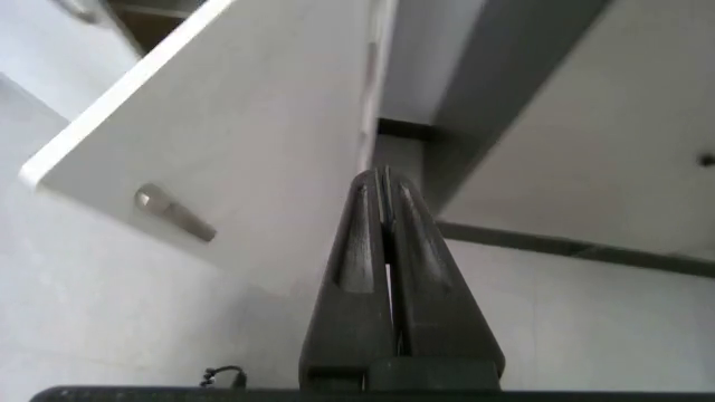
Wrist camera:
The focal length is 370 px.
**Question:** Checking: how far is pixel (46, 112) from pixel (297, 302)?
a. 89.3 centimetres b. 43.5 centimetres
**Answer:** a.

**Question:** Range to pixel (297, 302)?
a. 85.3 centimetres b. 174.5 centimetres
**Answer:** a.

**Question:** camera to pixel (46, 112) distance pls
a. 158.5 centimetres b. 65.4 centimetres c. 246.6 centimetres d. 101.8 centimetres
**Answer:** d.

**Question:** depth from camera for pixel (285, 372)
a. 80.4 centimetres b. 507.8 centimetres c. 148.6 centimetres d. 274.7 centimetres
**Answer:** a.

